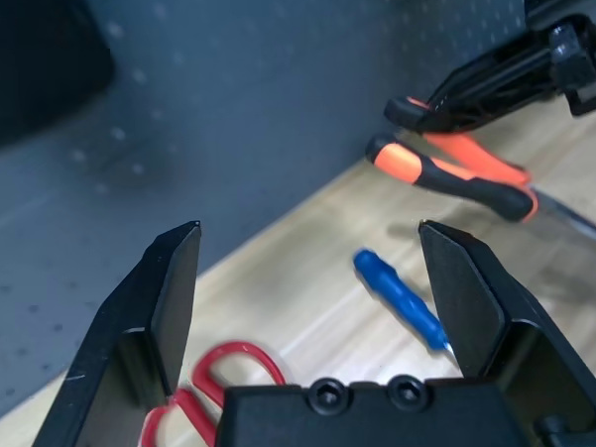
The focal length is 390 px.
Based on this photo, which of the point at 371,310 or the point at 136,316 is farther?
the point at 371,310

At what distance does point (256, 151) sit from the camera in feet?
0.962

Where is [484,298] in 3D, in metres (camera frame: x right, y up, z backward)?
(0.044, -0.018, -0.090)

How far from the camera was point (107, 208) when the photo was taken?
0.232 meters

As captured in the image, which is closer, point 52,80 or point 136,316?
point 136,316

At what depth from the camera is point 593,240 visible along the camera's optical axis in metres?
0.294

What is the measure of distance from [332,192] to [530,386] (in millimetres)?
298

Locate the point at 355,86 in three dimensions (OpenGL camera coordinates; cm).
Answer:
(4.9, 11.8, -33.5)

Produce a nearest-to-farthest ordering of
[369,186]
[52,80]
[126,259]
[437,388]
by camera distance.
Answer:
[437,388] < [52,80] < [126,259] < [369,186]

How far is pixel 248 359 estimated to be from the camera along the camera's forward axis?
27.0 centimetres

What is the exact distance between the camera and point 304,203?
0.365 m

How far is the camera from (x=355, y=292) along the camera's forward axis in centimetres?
29.6

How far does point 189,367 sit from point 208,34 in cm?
21.4

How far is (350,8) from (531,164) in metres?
0.220

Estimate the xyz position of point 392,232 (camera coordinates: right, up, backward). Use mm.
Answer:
(80, -8, -333)

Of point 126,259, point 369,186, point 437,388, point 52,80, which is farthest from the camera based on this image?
point 369,186

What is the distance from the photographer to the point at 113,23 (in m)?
0.192

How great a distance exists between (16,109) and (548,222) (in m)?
0.364

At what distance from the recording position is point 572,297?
0.870 ft

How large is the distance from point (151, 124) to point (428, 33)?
0.282 m

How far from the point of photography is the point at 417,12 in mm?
345

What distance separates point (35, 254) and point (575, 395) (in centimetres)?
24.5

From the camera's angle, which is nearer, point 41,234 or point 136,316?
point 136,316
